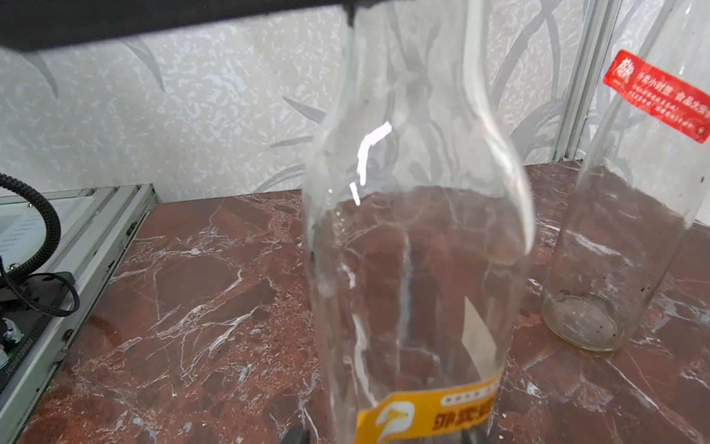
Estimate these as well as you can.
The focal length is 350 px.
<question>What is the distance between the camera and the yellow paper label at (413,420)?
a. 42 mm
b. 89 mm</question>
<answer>b</answer>
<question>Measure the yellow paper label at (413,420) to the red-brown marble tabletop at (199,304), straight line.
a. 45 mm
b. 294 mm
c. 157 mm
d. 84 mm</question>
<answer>b</answer>
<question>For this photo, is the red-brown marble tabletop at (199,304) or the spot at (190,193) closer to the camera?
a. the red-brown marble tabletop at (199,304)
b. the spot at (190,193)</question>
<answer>a</answer>
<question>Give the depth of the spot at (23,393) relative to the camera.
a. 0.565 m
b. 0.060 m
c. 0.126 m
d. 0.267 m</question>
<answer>d</answer>
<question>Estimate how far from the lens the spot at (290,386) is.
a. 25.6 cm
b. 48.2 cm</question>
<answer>a</answer>
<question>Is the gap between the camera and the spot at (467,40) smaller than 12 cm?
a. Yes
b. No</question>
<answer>a</answer>
